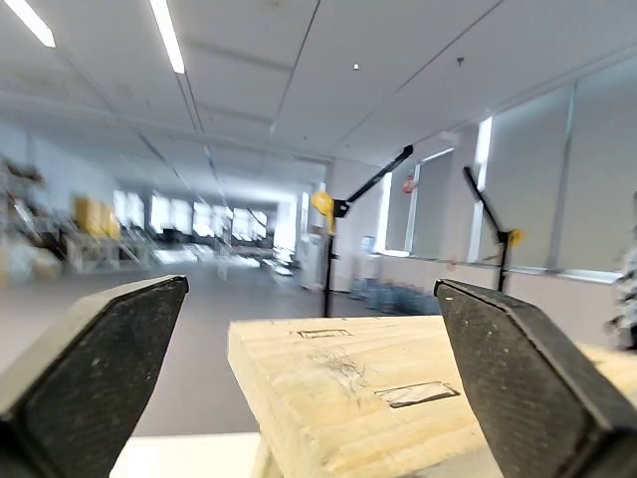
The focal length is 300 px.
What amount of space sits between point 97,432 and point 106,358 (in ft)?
0.047

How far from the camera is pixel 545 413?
5.4 cm

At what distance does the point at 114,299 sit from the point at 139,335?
1.1cm

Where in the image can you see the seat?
(399, 389)

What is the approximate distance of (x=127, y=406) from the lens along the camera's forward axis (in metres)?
0.070

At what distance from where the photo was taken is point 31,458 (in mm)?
45

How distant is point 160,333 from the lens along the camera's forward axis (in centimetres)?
8.3

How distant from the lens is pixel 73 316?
63 mm

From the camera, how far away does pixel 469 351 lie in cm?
7.8

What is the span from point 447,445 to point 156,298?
0.482ft

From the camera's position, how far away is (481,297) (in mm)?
77

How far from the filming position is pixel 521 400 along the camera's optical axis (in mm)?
60

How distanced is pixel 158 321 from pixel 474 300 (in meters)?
0.084

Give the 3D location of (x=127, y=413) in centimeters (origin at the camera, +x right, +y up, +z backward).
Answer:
(-4.4, -3.5, -7.0)

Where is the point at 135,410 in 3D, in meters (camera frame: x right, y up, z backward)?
(-0.044, -0.036, -0.073)
